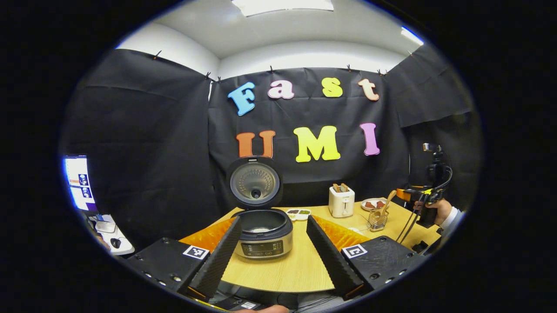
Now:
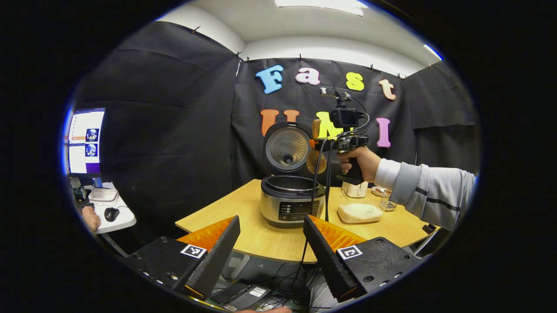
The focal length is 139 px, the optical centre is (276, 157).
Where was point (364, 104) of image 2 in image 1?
[345, 111]
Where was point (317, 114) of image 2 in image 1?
[295, 130]
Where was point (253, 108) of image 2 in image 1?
[229, 133]
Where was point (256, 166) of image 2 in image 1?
hidden
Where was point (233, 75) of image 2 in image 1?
[205, 100]
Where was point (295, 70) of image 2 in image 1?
[267, 85]
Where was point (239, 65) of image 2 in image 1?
[211, 87]
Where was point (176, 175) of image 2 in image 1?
[164, 209]
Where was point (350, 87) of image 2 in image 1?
[328, 94]
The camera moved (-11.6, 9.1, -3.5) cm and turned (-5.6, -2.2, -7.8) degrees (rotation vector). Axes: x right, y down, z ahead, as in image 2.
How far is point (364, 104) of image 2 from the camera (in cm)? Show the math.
In image 1: (345, 111)
Lens distortion: too large to triangulate
Depth ~ 93.9 cm
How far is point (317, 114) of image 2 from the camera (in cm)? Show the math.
In image 1: (295, 130)
Lens distortion: too large to triangulate
Depth ~ 105.2 cm
